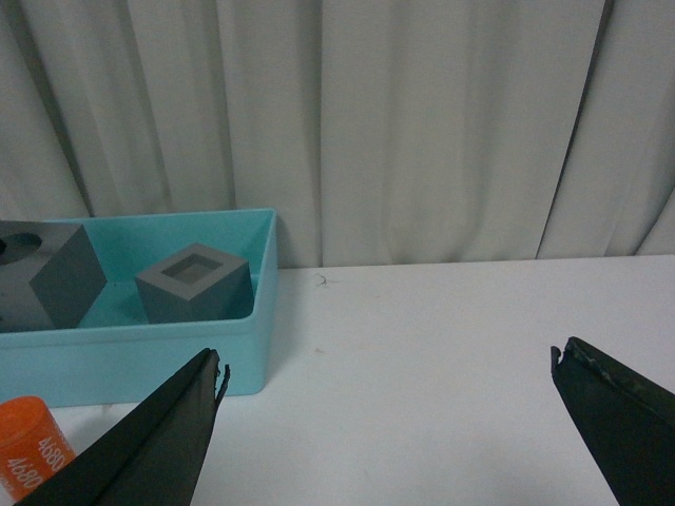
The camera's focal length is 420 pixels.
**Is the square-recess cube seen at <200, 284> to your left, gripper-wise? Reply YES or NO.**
YES

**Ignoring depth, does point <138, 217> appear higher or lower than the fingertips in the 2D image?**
higher

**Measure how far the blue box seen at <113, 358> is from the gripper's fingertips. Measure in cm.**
around 35.7 centimeters

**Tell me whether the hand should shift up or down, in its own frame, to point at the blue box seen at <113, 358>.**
down

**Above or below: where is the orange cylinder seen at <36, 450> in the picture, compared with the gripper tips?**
below

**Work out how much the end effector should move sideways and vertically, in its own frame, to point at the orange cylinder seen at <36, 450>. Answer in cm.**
23.0 centimeters to the left; 20.5 centimeters down

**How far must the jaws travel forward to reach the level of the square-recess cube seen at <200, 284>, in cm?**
around 29.6 centimeters

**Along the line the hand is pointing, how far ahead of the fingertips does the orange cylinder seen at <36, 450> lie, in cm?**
around 11.7 centimeters

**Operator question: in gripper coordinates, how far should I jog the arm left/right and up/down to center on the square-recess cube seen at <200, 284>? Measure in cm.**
15.5 centimeters to the left; 17.7 centimeters down

